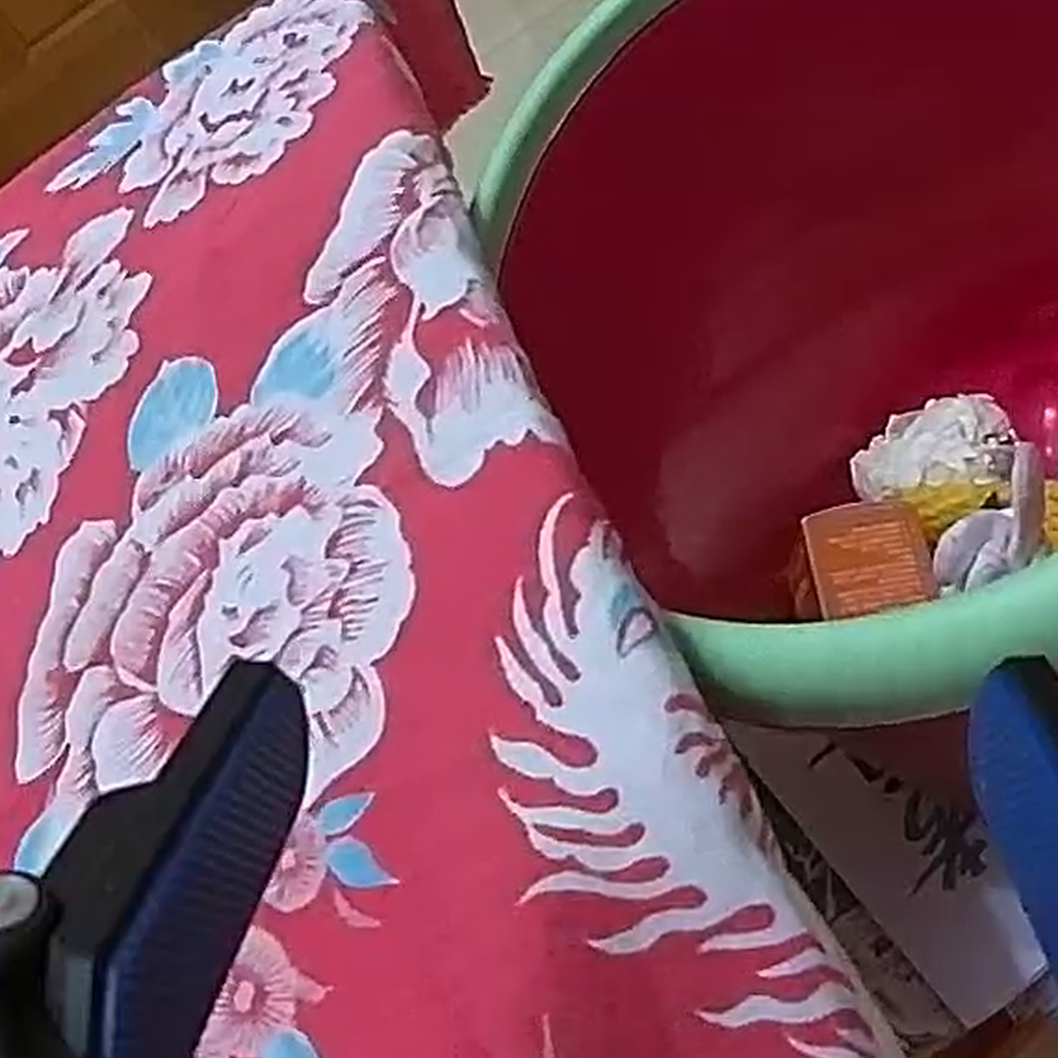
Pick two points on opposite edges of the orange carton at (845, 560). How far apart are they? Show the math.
Actual span ~ 5.0 cm
Endpoints: (794, 568), (928, 549)
Span in pixels = sqrt((928 - 794)**2 + (568 - 549)**2) = 135 px
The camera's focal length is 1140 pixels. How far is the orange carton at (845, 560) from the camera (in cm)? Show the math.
Distance from the camera = focal length * actual span / span in pixels = 1140 * 5.0 / 135 = 42.2 cm
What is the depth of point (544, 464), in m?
0.216
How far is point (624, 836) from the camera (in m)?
0.161
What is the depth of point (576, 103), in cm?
33.3
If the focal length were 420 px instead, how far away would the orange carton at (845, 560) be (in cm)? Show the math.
Distance from the camera = focal length * actual span / span in pixels = 420 * 5.0 / 135 = 15.6 cm
